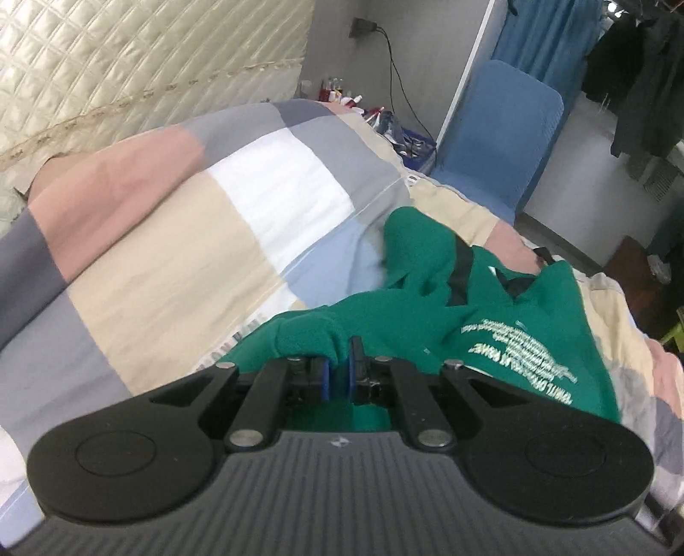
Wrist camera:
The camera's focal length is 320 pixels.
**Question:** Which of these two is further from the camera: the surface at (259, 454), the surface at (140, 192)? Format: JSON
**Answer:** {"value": "surface at (140, 192)"}

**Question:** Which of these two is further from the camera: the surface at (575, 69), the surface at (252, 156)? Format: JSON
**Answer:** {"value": "surface at (575, 69)"}

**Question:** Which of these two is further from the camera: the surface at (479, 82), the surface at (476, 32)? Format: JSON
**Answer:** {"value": "surface at (479, 82)"}

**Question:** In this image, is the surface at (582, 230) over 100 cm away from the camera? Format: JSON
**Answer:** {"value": true}

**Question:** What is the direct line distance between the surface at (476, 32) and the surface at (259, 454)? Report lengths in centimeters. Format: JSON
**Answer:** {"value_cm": 136.3}

